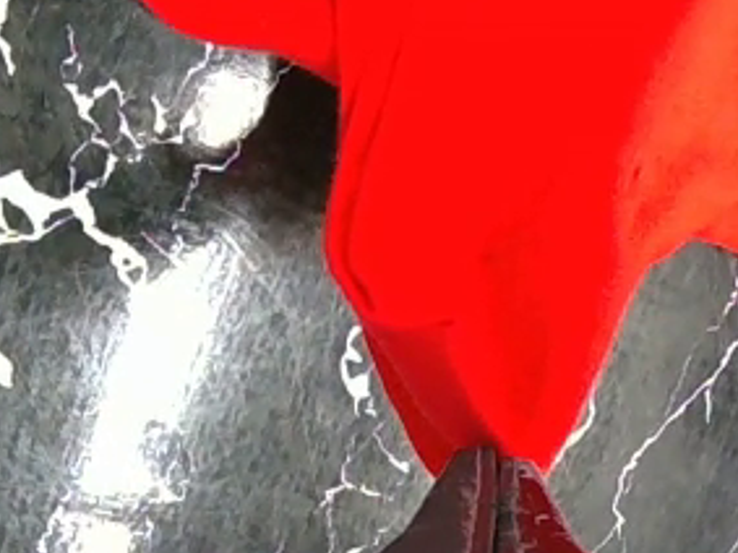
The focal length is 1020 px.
<question>The red t-shirt located at (x=718, y=50) — depth in cm?</question>
<answer>20.6</answer>
<question>For this image, determine the depth of the spot at pixel (x=243, y=327). Measure in cm.</question>
<answer>22.8</answer>
<question>Along the viewing direction, how far away is the spot at pixel (x=408, y=296) in cm?</question>
<answer>17.5</answer>
<question>I'd like the distance from the camera to the spot at pixel (x=27, y=241). Measure in cm.</question>
<answer>20.9</answer>
<question>Depth ordering question: the spot at pixel (x=410, y=489) in front of the spot at pixel (x=585, y=209) relative to the camera? True or false?</question>
<answer>False.</answer>
<question>So how far is the red t-shirt located at (x=718, y=50) from the spot at pixel (x=243, y=327) in cm?</question>
<answer>11.7</answer>
<question>Given 10 centimetres, is the spot at pixel (x=264, y=113) nearer the camera than that? True or false?</question>
<answer>False.</answer>
<question>Can you tell how far the spot at pixel (x=483, y=228) is from the camera in cm?</question>
<answer>18.3</answer>
